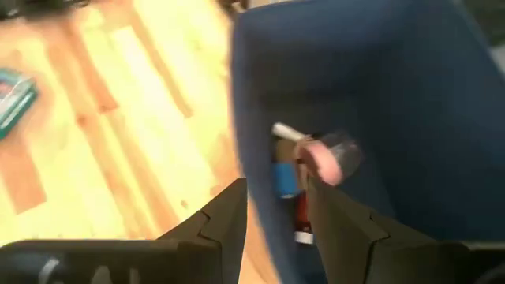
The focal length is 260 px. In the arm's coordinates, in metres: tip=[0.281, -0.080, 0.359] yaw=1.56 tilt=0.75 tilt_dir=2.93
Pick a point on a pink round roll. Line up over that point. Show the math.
Pink round roll: pixel (325, 161)
Spot straight below the gripper: (222, 229)
Offset right in the picture ≈ 0.161 m
Offset up in the picture ≈ 0.105 m
Picture right, in the arm's axes = (cos(yaw), sin(yaw)) = (cos(1.56), sin(1.56)) = (0.011, 1.000)
Picture up, in the arm's axes = (-sin(yaw), cos(yaw)) = (-1.000, 0.011)
Move = offset right × picture right + offset up × picture up = 0.161 × (0.011, 1.000) + 0.105 × (-1.000, 0.011) = (-0.103, 0.162) m
Target = tip + move = (0.281, -0.080) + (-0.103, 0.162) = (0.178, 0.082) m
Length of the move = √((-0.103)² + 0.162²) = 0.192 m
Lined up before the move (within 0.02 m)? 0.192 ≥ 0.02, so no
